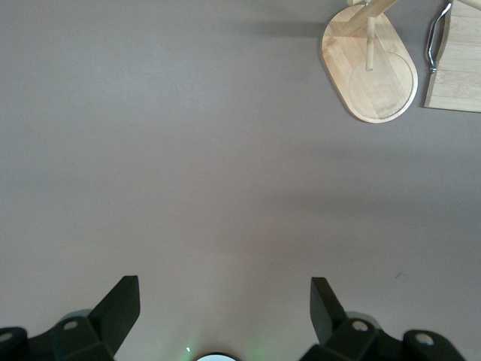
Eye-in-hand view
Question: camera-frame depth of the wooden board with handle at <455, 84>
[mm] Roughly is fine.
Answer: 529 millimeters

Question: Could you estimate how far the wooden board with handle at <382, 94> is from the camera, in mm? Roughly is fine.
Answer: 543 millimeters

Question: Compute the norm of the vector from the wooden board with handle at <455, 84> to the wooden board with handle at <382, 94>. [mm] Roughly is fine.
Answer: 131 millimeters

